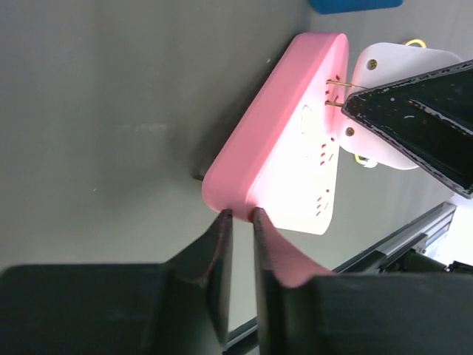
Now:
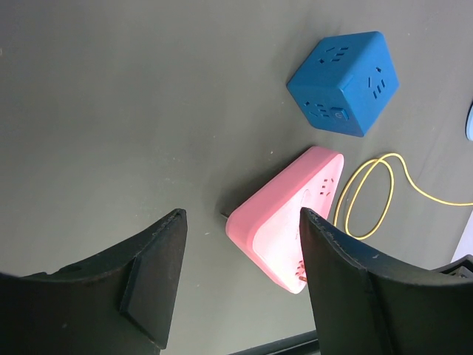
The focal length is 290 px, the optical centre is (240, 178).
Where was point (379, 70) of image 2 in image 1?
out of view
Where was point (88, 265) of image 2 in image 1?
on the gripper
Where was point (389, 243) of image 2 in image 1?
hidden
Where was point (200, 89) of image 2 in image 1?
out of view
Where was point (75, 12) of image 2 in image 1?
out of view
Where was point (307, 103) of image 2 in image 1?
out of view
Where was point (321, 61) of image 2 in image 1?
out of view
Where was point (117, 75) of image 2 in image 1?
out of view
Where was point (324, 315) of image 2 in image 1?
on the gripper
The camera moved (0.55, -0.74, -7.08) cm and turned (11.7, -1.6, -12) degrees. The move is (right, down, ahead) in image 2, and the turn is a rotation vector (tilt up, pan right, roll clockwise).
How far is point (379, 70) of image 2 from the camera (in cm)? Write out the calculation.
Same point in image 1: out of view, so can't triangulate
Estimated depth: about 22.6 cm
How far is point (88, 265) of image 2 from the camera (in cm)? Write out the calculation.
Same point in image 1: it moves with the camera, so can't triangulate
Estimated depth: about 7.7 cm
